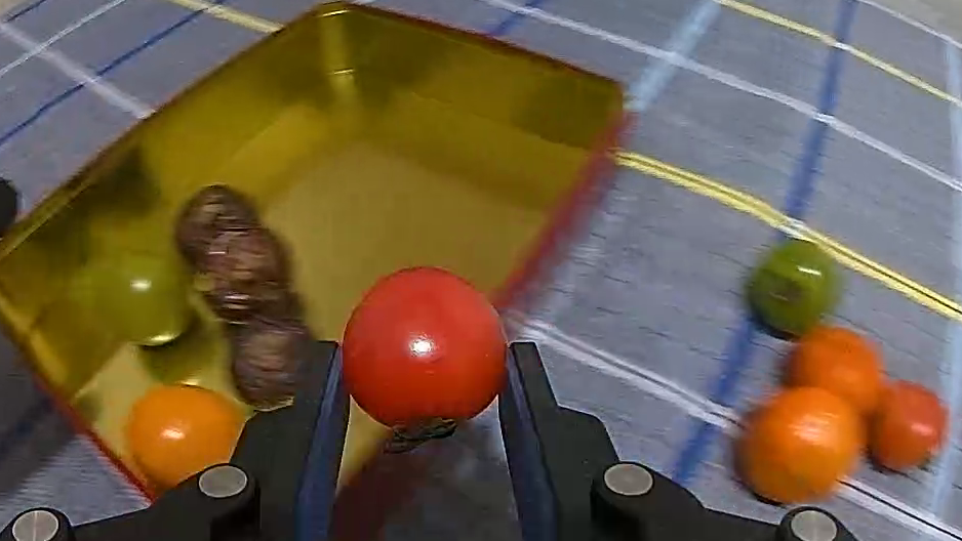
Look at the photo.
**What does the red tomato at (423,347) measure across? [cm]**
2.9

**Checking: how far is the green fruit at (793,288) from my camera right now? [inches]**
8.0

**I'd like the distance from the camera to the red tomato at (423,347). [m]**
0.104

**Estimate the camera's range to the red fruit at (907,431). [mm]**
158

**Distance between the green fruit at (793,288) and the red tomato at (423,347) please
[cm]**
16.9

